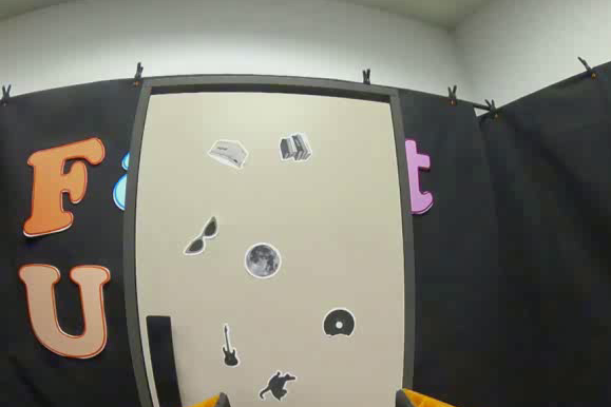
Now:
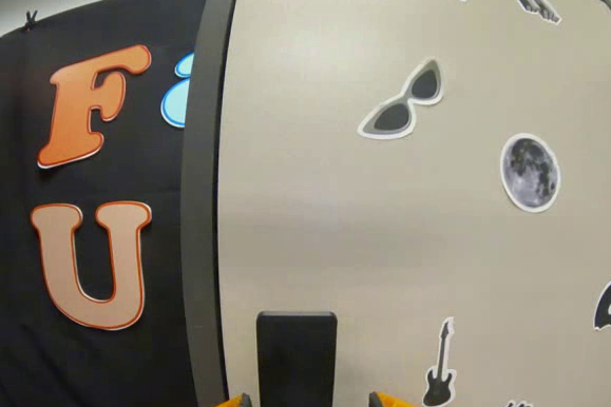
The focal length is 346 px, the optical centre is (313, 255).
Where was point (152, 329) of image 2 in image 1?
[109, 358]
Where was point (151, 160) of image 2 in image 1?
[107, 235]
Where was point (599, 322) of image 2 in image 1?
[330, 332]
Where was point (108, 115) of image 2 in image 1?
[75, 198]
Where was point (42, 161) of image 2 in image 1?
[27, 231]
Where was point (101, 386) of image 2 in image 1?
[73, 403]
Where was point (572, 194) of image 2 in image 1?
[294, 265]
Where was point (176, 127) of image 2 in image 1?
[122, 210]
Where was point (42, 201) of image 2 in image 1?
[28, 261]
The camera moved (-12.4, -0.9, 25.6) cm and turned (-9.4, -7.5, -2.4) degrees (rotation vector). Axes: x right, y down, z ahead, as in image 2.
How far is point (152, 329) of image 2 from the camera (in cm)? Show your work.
Match in image 1: (109, 358)
Lens distortion: too large to triangulate
Depth by eye ≈ 62.5 cm
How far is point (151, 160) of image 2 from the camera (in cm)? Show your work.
Match in image 1: (107, 235)
Lens distortion: too large to triangulate
Depth by eye ≈ 58.2 cm
